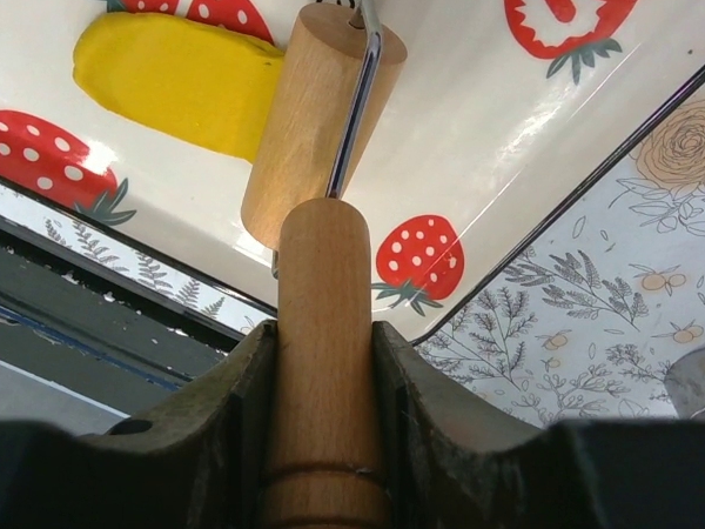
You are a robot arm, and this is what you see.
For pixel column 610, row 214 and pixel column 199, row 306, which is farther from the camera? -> Pixel column 199, row 306.
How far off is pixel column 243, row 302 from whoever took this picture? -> Around 30.9 centimetres.
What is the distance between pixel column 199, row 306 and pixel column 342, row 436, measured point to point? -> Around 22.5 centimetres.
